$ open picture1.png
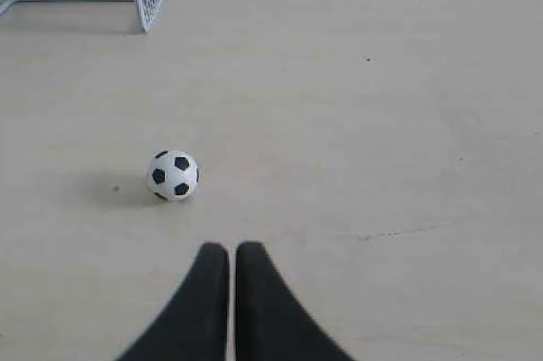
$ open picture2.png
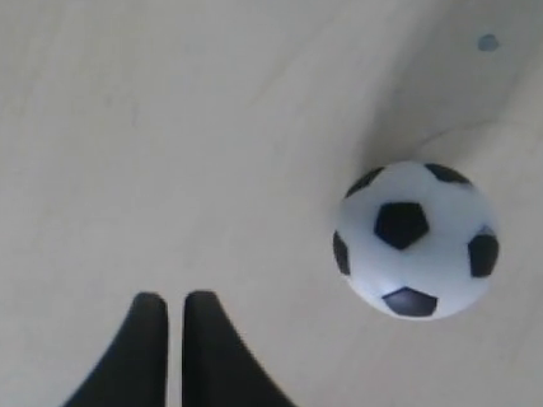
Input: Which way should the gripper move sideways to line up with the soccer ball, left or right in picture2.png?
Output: right
